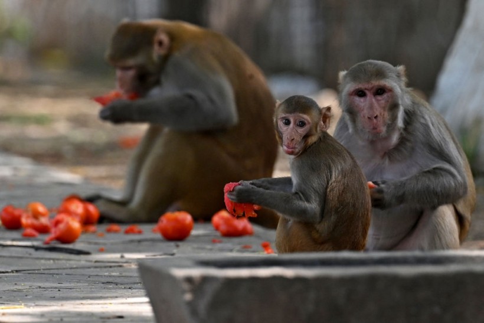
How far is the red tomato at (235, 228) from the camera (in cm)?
1436.7
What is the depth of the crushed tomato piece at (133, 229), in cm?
1481.2
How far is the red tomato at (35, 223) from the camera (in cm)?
1436.7
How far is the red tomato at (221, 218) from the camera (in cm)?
1453.9
